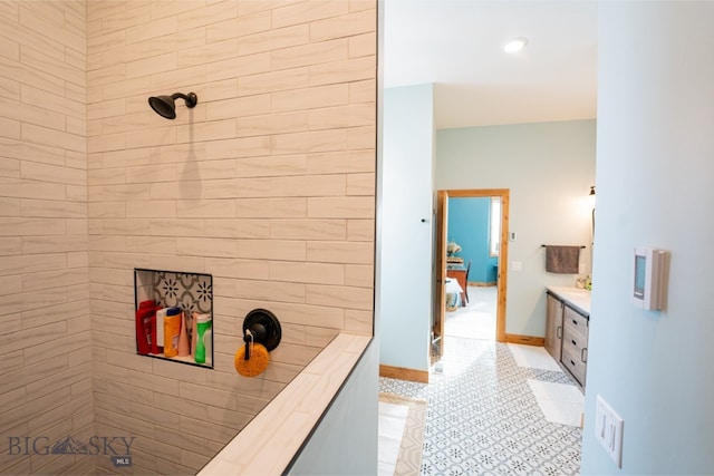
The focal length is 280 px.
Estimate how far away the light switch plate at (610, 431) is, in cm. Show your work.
Edge pixels: (598, 395), (620, 468)
Real size ≈ 20.9 cm
Size in the image = √((620 − 598)² + (468 − 395)²) = 76 px
Depth = focal length × real size ÷ size in the image = 280 × 20.9 ÷ 76 = 77.0 cm
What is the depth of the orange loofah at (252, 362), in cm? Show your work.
Edge pixels: (233, 360), (270, 360)
Real size ≈ 13.8 cm
Size in the image = 270 − 233 = 37 px
Depth = focal length × real size ÷ size in the image = 280 × 13.8 ÷ 37 = 104.4 cm
